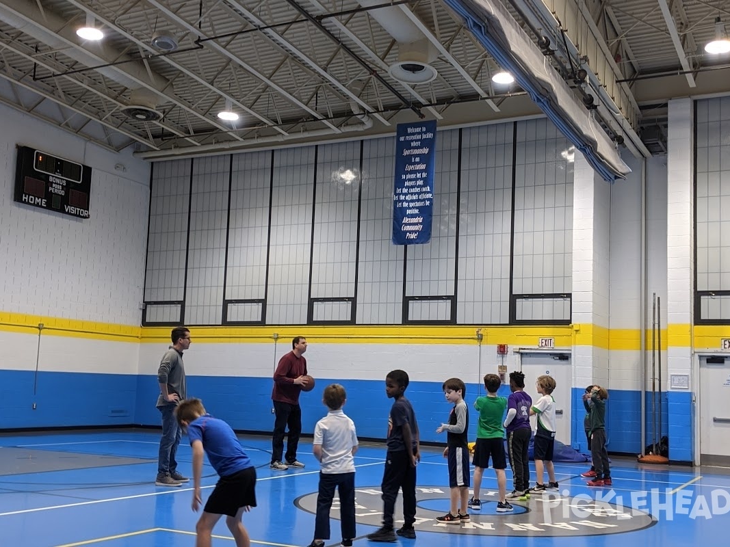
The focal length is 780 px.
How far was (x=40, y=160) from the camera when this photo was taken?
2000 centimetres

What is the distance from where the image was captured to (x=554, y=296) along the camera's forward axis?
1789 centimetres

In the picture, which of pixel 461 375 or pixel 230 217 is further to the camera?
pixel 230 217

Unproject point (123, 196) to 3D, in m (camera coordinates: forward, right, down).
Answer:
(22.76, -6.98, -2.23)

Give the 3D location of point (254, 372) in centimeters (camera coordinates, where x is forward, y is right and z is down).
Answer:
(2117, -299, 269)

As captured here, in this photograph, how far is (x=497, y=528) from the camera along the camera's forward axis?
27.1 ft

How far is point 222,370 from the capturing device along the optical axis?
21684mm

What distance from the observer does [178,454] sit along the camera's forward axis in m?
14.3

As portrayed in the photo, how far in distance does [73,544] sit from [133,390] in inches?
659

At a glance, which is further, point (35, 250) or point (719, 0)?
point (35, 250)

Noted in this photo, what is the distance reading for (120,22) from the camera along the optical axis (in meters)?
16.4

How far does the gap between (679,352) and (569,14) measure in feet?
25.7

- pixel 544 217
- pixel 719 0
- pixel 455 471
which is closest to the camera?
pixel 455 471

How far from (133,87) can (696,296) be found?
1374 centimetres

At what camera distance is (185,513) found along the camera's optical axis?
27.6ft

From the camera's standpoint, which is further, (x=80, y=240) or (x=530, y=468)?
(x=80, y=240)

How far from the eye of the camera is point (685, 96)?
683 inches

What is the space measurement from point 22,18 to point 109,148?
24.1 ft

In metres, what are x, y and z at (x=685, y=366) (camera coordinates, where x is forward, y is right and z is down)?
(16.57, 6.83, 1.97)

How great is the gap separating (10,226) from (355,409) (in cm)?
962

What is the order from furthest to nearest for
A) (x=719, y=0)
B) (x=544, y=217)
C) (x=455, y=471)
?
(x=544, y=217), (x=719, y=0), (x=455, y=471)

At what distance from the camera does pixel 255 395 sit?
69.2ft

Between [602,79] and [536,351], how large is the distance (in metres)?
6.27
